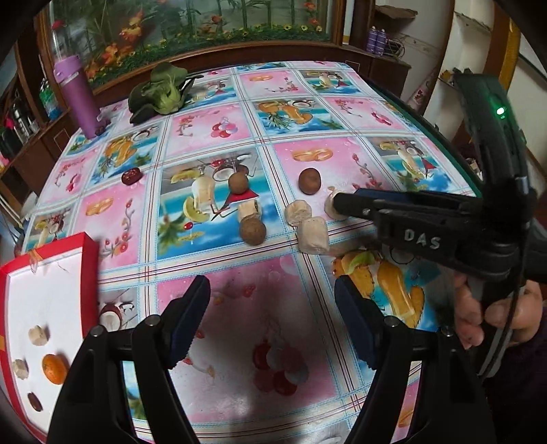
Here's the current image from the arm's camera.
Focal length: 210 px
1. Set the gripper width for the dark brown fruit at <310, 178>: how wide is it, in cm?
2.3 centimetres.
